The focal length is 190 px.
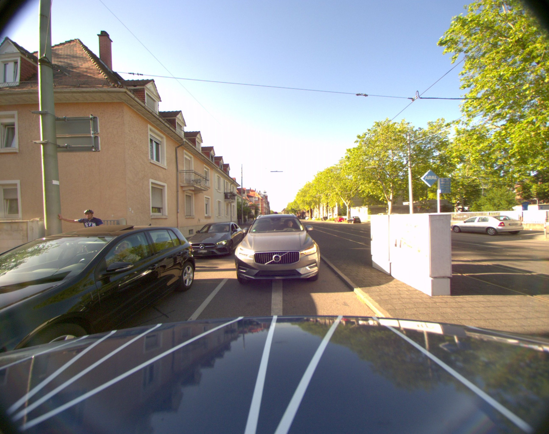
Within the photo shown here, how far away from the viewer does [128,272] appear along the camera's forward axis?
275 centimetres

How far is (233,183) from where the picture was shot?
3158 cm

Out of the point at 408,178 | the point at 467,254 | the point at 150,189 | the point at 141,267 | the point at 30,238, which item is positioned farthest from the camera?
the point at 408,178

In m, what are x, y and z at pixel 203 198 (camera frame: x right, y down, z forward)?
(-7.09, -2.04, 18.86)

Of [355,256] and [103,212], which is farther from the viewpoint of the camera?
[103,212]

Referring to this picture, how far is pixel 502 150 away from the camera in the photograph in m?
12.6

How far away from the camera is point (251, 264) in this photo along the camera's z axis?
3.84 meters

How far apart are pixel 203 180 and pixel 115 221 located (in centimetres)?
851

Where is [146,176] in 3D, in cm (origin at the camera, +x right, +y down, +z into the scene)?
(-724, -240, 1079)

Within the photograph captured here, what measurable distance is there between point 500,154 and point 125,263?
22.4 m

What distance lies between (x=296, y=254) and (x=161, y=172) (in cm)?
1182

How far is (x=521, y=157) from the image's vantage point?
13.6 meters

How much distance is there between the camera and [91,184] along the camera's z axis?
363 inches

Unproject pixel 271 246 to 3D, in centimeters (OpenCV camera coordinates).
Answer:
(-9, 60, 425)

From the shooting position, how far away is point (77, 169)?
362 inches

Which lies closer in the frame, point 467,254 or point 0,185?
point 467,254

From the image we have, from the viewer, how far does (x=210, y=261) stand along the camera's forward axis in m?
7.81

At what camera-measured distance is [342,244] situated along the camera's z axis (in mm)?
10305

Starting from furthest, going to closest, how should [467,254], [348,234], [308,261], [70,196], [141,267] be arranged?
[348,234] → [70,196] → [467,254] → [308,261] → [141,267]

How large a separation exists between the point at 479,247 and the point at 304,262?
376 inches

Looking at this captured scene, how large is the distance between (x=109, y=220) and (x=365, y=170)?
29.2 m

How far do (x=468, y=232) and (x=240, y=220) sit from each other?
32.4m

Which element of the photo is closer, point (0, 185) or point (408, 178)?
point (0, 185)
